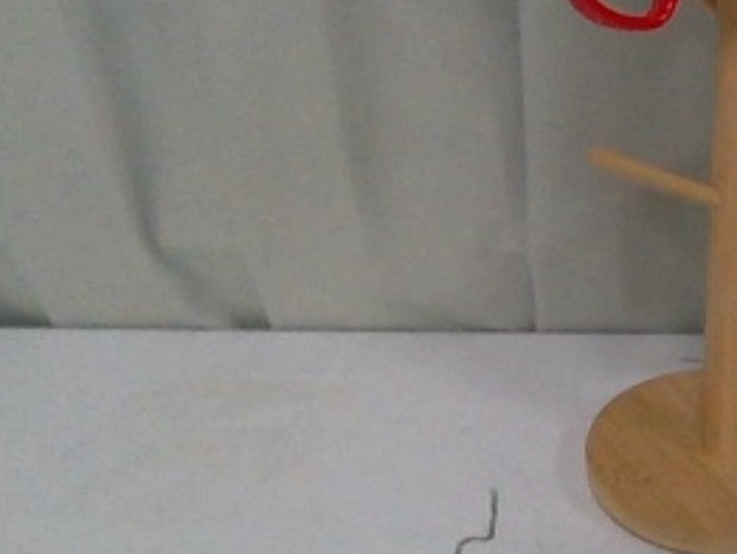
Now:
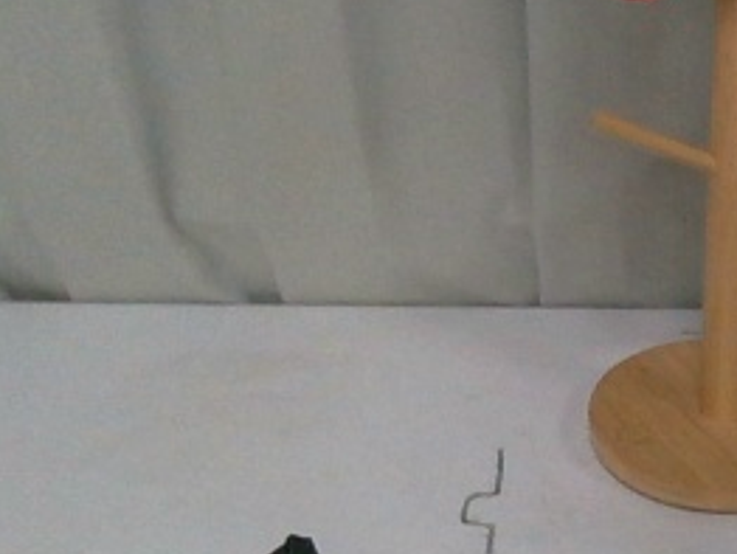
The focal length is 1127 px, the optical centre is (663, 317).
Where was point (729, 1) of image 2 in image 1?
[733, 29]
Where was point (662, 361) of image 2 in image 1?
[662, 393]
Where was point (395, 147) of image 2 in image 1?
[384, 172]
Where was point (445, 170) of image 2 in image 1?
[437, 195]
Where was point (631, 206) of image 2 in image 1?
[630, 232]
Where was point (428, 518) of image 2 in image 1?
out of view
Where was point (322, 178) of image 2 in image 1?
[308, 203]
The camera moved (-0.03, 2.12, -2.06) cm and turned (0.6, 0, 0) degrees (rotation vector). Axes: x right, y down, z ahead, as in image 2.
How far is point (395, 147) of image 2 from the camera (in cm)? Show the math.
In image 1: (384, 172)
Lens distortion: small
Without the rotation = (384, 172) rotated by (-0.6, 0, 0) degrees = (384, 184)
Shift in y = 184 - 147 = 37 px
Pixels from centre = 184 - 317 = -133 px
Depth = (focal length × move down - pixels from centre × move ahead) / shift = (1127 × 2.12 - (-133) × (-2.06)) / 37 = (2389.24 - 273.98) / 37 = 2115.26 / 37 = 57.2 cm
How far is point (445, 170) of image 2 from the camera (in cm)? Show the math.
In image 1: (437, 195)
Lens distortion: small
Without the rotation = (437, 195) rotated by (-0.6, 0, 0) degrees = (437, 207)
Shift in y = 207 - 170 = 37 px
Pixels from centre = 207 - 317 = -110 px
Depth = (focal length × move down - pixels from centre × move ahead) / shift = (1127 × 2.12 - (-110) × (-2.06)) / 37 = (2389.24 - 226.6) / 37 = 2162.64 / 37 = 58.4 cm
